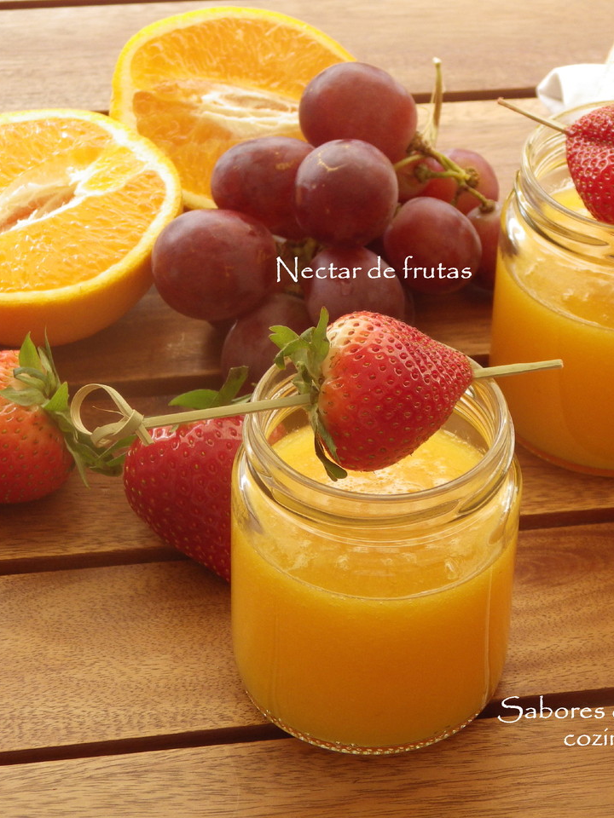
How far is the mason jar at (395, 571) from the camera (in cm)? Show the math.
Opposite edges: (472, 384), (472, 720)
Real span ≈ 7.8 cm
Apparent span = 720 − 384 = 336 px
Focal length ≈ 2740 px
Distance = focal length × real span ÷ apparent span = 2740 × 7.8 ÷ 336 = 63.6 cm
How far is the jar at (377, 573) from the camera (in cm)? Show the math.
Opposite edges: (467, 389), (467, 725)
Real span ≈ 7.8 cm
Apparent span = 725 − 389 = 336 px
Distance = focal length × real span ÷ apparent span = 2740 × 7.8 ÷ 336 = 63.6 cm
